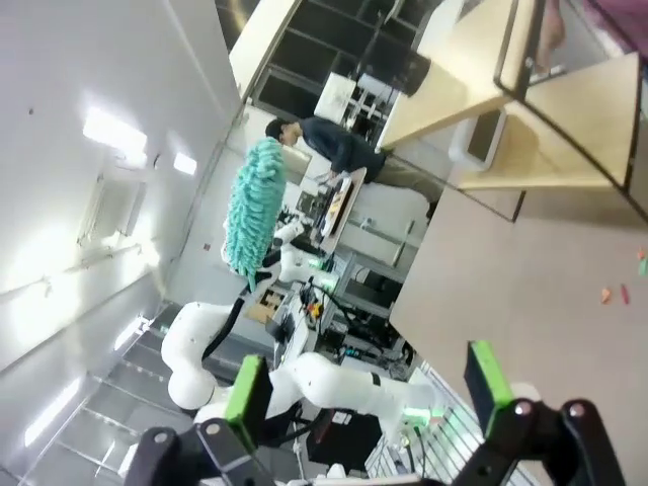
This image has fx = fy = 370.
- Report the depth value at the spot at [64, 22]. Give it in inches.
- about 53 inches
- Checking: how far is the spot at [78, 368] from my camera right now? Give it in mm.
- about 2952 millimeters
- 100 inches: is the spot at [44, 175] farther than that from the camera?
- nope
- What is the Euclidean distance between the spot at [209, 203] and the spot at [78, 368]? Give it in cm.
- about 287 centimeters
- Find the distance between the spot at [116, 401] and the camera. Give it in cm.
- about 310 centimeters
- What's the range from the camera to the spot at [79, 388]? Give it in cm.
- about 292 centimeters
